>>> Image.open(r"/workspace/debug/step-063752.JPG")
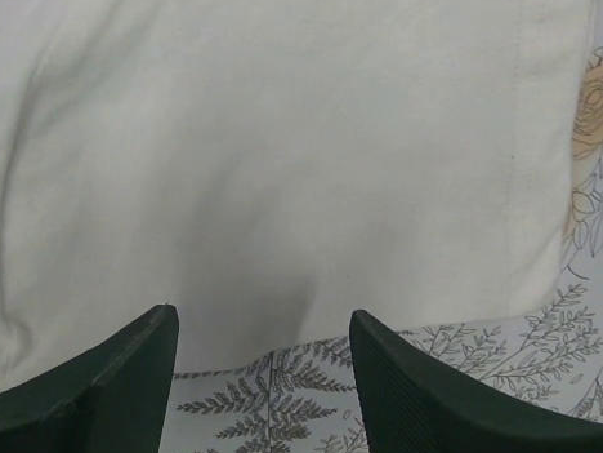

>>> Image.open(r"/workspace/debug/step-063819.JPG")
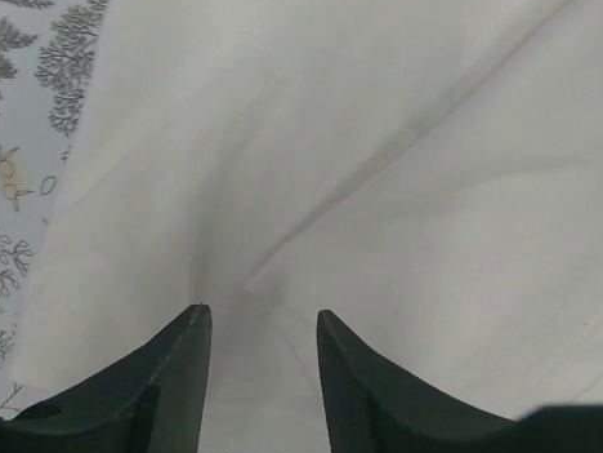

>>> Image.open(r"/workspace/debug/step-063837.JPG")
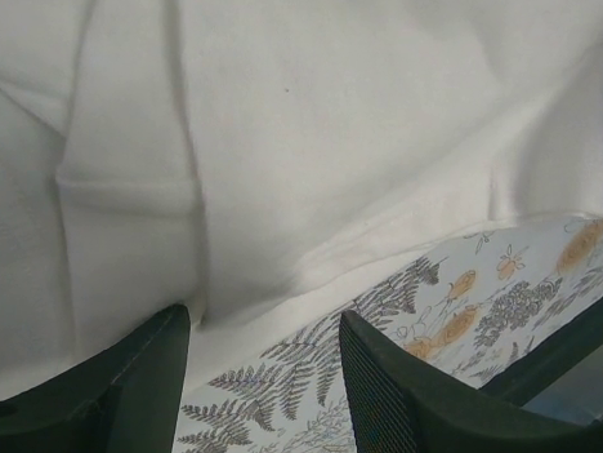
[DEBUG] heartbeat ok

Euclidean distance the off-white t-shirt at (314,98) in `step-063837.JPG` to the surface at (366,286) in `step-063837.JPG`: 3 in.
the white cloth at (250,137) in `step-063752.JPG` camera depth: 6 in.
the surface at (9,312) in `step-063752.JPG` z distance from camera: 6 in.
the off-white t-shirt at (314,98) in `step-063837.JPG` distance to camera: 5 in.
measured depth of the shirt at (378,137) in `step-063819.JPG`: 7 in.
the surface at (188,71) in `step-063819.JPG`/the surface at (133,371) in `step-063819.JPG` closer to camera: The surface at (133,371) in `step-063819.JPG`.
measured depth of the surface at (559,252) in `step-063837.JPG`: 13 in.
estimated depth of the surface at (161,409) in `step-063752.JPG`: 5 in.
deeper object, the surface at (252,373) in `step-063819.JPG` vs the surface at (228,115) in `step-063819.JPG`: The surface at (252,373) in `step-063819.JPG`.
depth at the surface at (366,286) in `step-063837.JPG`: 8 in.
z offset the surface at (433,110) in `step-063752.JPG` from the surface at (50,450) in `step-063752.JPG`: 4 in.
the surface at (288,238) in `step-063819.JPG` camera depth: 8 in.
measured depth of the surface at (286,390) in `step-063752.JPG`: 7 in.
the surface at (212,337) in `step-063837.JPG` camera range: 7 in.
